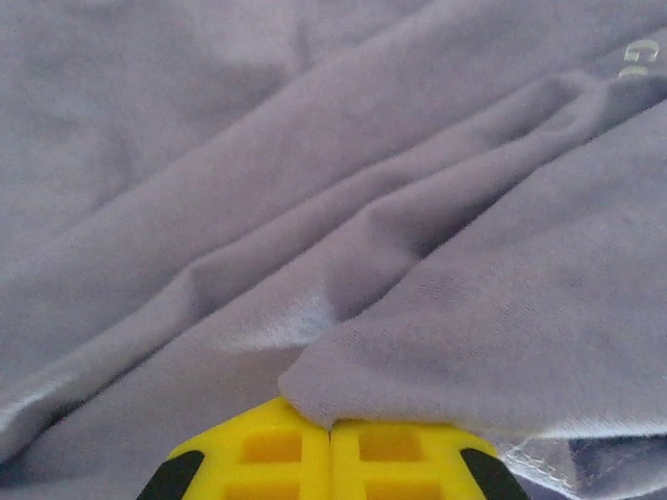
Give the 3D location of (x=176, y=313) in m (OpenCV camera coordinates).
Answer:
(-0.040, 0.016, 0.107)

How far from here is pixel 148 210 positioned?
0.112 m

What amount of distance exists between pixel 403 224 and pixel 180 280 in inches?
2.45

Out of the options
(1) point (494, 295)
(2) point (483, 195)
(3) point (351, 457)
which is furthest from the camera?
(2) point (483, 195)

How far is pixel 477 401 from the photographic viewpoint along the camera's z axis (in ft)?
0.244

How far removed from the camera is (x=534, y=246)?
9.3 centimetres

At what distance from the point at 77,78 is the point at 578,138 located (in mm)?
147

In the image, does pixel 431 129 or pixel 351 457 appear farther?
pixel 431 129

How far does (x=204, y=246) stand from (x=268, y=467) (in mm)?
69

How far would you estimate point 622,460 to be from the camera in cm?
10.8

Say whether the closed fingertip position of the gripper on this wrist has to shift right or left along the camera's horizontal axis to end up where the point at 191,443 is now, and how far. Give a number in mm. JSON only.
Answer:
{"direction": "left", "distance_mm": 23}

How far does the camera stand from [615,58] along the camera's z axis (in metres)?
0.137

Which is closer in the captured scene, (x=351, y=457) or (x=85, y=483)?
(x=351, y=457)

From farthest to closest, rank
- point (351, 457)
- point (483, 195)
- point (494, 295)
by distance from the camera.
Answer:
point (483, 195)
point (494, 295)
point (351, 457)

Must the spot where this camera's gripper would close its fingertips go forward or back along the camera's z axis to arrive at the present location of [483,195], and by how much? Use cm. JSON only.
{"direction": "forward", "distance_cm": 1.9}

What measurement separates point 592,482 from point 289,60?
146mm

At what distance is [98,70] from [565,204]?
135 mm

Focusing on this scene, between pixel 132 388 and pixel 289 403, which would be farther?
pixel 132 388

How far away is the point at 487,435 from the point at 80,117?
133 mm

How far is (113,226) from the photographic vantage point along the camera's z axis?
11.1 centimetres

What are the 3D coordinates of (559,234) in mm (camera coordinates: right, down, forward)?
(54, -4, 94)

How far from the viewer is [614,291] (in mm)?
88

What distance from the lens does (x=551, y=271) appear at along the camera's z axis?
0.292ft

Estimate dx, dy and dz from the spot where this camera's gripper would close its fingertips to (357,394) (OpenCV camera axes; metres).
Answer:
(0.005, -0.009, -0.018)

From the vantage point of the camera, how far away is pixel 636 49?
135mm

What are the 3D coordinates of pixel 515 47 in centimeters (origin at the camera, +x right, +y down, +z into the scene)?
(6.2, -6.8, 13.5)

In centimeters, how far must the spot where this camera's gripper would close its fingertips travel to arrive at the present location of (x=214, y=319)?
3.7
